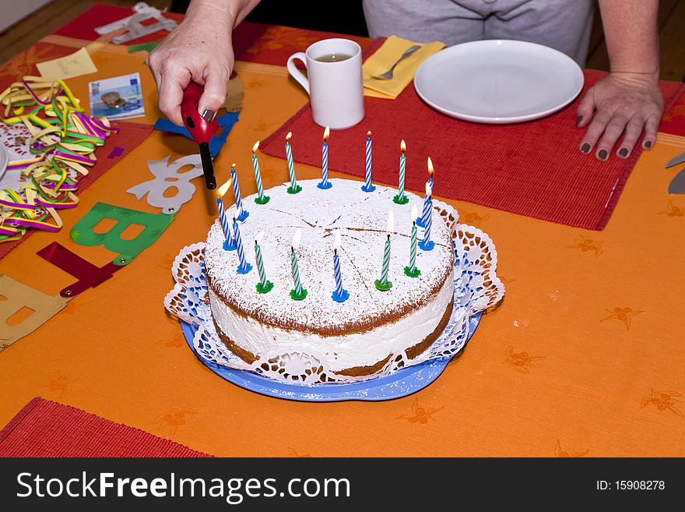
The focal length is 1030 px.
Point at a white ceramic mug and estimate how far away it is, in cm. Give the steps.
Pixel: (332, 82)
Opposite edges: (321, 40), (345, 127)
Size in the image = sqrt((345 - 321)^2 + (127 - 40)^2) = 90 px
True size: about 12.3 cm
Depth = focal length * true size / size in the image = 1030 * 12.3 / 90 = 140.8 cm
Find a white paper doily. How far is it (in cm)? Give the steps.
Pixel: (316, 365)
Opposite edges: (171, 313), (503, 290)
Size in the image = sqrt((503 - 171)^2 + (313 - 290)^2) = 333 px
True size: about 36.9 cm
Depth = focal length * true size / size in the image = 1030 * 36.9 / 333 = 114.1 cm
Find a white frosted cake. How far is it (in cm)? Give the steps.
Pixel: (360, 266)
Opposite edges: (206, 275), (451, 282)
Size in the image = sqrt((451 - 206)^2 + (282 - 275)^2) = 245 px
True size: about 25.7 cm
Depth = focal length * true size / size in the image = 1030 * 25.7 / 245 = 108.0 cm
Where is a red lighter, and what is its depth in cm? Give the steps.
Pixel: (200, 128)
Opposite edges: (190, 82), (213, 188)
Size in the image = sqrt((213 - 190)^2 + (188 - 82)^2) = 108 px
True size: about 13.0 cm
Depth = focal length * true size / size in the image = 1030 * 13.0 / 108 = 124.0 cm
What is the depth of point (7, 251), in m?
1.267
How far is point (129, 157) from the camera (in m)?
1.417
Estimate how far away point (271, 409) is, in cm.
107.2
